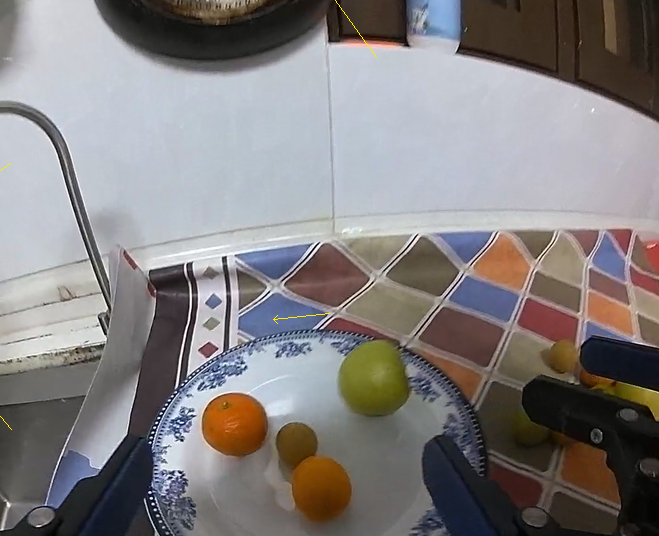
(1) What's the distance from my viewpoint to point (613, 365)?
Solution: About 14.1 cm.
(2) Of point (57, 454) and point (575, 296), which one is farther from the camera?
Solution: Point (575, 296) is farther.
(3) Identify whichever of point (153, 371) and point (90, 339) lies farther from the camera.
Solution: Probably point (90, 339).
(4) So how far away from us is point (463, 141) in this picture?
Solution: The depth is 40.6 cm.
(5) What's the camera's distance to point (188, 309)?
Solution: About 36.7 cm.
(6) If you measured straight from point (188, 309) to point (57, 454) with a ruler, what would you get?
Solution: Straight line: 19.3 cm.
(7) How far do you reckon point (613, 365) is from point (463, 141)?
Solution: The distance is about 32.5 cm.
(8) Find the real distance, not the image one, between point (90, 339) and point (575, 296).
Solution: About 55.5 cm.
